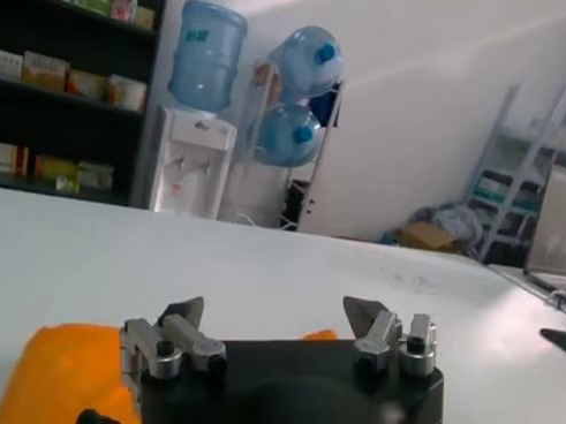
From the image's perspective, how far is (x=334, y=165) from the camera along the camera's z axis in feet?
7.314

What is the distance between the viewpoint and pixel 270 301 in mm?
455

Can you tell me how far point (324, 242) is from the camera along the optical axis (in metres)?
0.721

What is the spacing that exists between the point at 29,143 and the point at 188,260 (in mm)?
1500

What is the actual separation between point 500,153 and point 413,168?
0.674 meters

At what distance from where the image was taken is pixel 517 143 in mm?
2643

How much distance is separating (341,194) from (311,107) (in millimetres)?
692

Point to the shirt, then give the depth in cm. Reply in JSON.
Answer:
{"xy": [61, 369], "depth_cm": 21.9}

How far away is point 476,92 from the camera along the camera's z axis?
2391 mm

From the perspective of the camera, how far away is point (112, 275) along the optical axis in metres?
0.402

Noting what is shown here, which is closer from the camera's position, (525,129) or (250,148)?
(250,148)

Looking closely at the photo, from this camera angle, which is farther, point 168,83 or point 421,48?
point 421,48

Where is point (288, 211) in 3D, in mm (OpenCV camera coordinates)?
(28, -3, 2098)

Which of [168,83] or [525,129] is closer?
[168,83]

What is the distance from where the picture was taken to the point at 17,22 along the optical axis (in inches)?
56.39

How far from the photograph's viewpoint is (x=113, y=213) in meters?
0.566

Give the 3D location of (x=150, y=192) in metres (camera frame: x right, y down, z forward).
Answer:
(-0.546, -0.078, 1.526)

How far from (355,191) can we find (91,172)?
1482 millimetres
